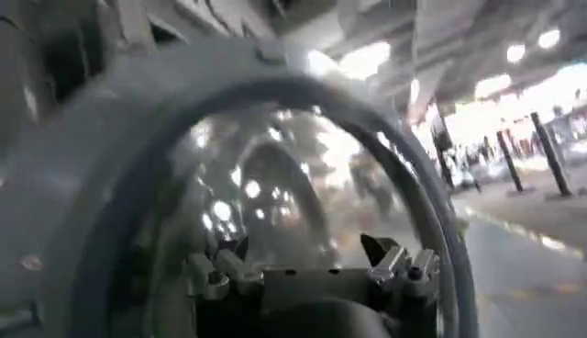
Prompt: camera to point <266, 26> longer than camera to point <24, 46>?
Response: yes

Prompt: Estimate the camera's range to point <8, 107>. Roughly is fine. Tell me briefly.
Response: 10 in or so.

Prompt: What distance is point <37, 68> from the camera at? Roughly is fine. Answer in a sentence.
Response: It's about 12 in away.

